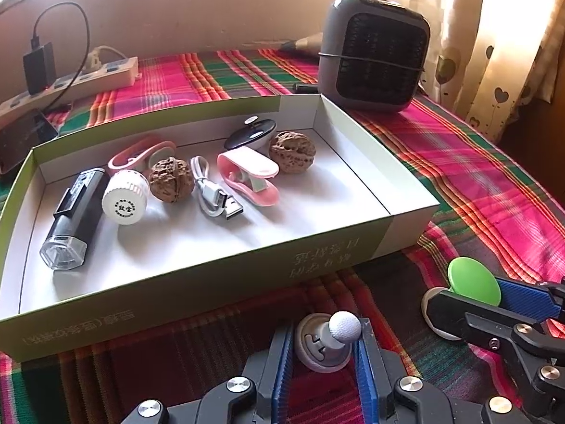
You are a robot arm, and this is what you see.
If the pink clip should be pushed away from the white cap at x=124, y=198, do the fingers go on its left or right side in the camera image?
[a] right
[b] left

[b]

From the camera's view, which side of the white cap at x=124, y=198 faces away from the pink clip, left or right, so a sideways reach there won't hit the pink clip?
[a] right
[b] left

[b]

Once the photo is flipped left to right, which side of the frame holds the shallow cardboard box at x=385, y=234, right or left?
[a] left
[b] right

[a]

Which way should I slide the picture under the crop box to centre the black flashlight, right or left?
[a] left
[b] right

[b]

